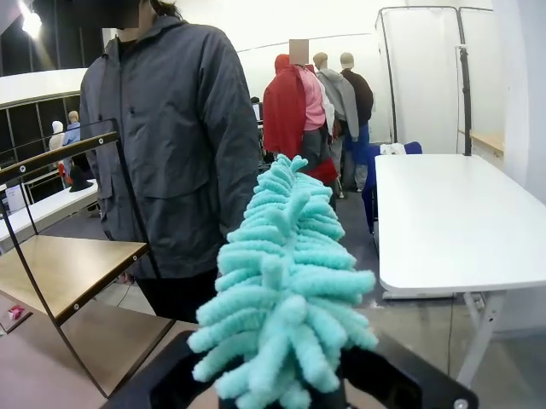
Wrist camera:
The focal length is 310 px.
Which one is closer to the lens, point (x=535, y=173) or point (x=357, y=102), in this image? point (x=535, y=173)
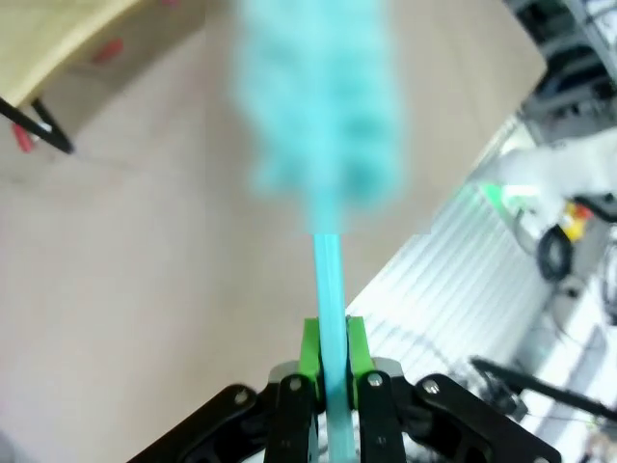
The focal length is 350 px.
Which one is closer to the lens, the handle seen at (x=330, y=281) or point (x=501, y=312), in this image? the handle seen at (x=330, y=281)
